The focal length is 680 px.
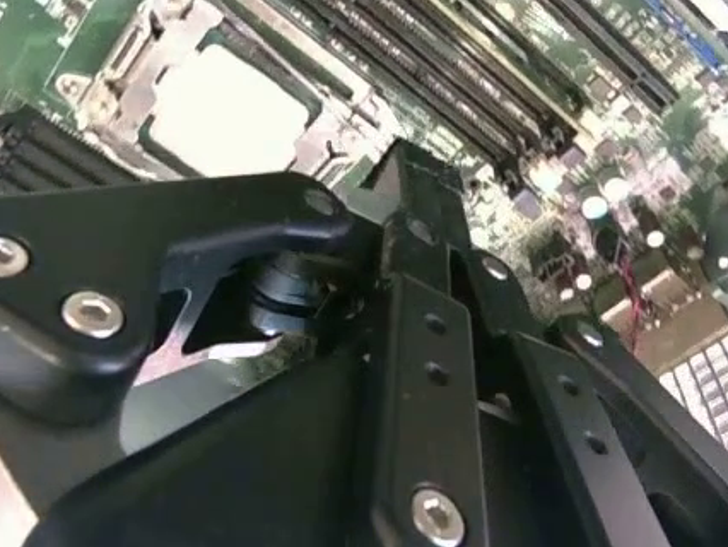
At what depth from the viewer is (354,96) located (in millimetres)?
216

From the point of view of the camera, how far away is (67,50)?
21.4 cm

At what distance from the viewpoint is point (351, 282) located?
11.6 cm

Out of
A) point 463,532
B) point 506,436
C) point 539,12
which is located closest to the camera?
point 463,532

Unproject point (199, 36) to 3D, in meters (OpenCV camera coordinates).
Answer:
(-0.050, -0.072, 0.200)

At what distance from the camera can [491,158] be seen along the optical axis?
0.739 ft

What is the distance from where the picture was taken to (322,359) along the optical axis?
0.09 m

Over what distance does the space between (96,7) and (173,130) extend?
1.74 inches

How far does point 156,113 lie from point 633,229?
169 mm

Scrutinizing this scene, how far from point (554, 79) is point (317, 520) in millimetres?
175

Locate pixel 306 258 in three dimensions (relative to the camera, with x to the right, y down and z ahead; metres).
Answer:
(-0.009, -0.002, 0.109)

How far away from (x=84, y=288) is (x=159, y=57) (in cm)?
15.2

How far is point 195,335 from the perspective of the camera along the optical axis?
107 mm

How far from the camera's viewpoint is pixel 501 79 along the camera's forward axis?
8.19 inches

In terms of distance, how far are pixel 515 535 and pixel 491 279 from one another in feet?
0.18

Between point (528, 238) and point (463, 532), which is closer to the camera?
point (463, 532)

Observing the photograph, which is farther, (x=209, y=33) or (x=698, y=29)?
(x=209, y=33)

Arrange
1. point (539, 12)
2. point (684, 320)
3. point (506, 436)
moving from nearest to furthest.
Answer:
point (506, 436) → point (539, 12) → point (684, 320)

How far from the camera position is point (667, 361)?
0.23 metres

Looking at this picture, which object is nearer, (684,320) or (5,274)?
(5,274)

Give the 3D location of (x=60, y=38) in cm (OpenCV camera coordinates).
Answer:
(-9.8, -7.6, 21.2)

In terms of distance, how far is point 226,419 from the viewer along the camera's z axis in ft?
0.24

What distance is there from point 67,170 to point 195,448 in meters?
0.20
